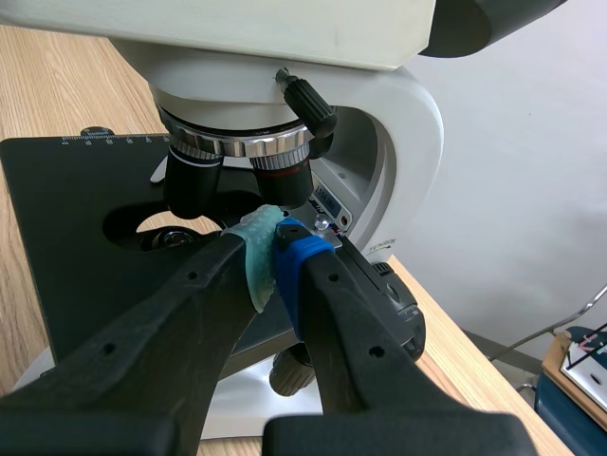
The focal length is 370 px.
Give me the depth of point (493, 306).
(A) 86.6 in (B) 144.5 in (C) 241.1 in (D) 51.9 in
(D) 51.9 in
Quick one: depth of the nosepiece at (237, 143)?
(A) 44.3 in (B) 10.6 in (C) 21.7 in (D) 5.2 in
(D) 5.2 in
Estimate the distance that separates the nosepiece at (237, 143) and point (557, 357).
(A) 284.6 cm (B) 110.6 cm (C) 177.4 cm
(B) 110.6 cm
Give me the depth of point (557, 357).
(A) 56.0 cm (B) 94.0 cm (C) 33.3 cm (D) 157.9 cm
(B) 94.0 cm
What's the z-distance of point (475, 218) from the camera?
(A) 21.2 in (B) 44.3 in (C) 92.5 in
(B) 44.3 in
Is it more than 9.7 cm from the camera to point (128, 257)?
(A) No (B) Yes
(B) Yes
